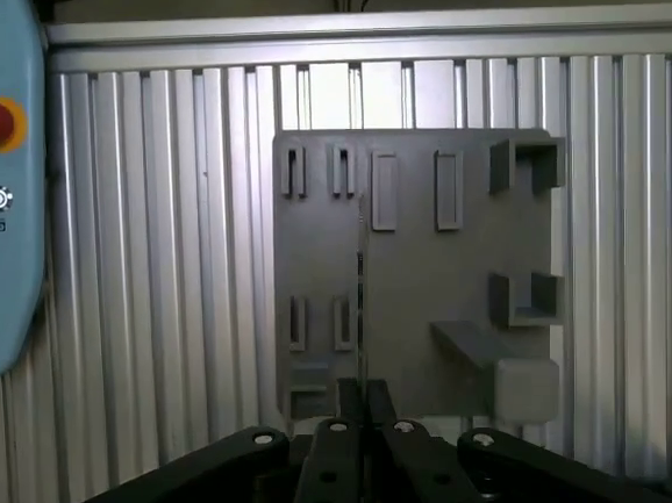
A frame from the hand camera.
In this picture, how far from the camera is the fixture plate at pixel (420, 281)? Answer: 0.343 meters.
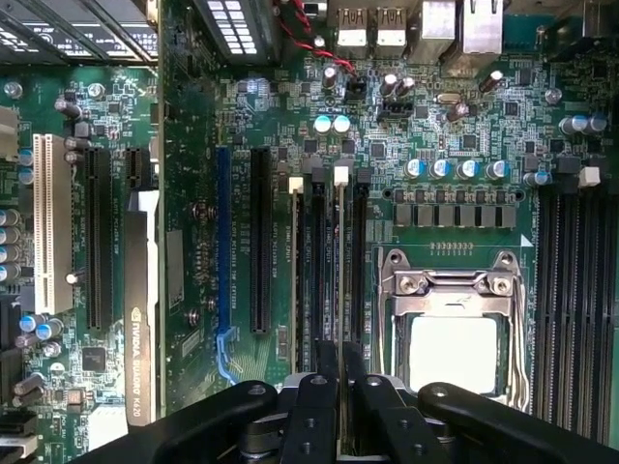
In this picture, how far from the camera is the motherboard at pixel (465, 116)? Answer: 0.189 meters.
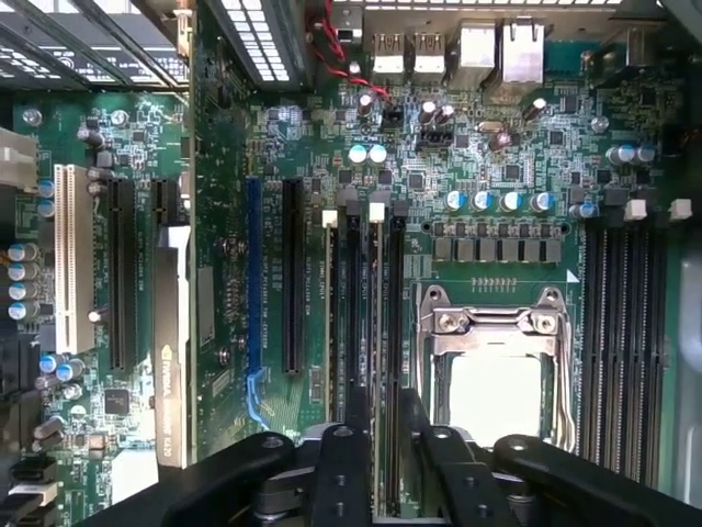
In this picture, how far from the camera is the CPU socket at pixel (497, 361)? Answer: 0.202 meters.
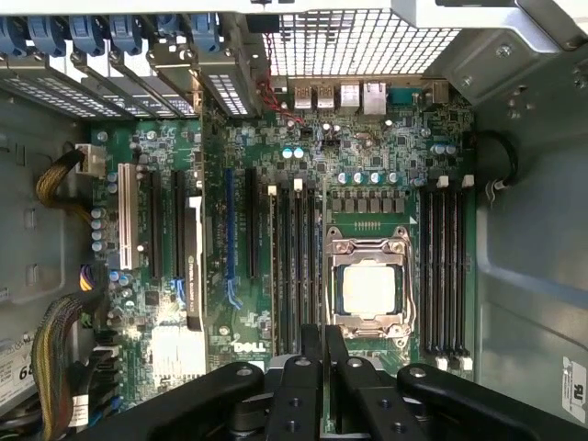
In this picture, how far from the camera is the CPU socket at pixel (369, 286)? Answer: 0.297 meters.
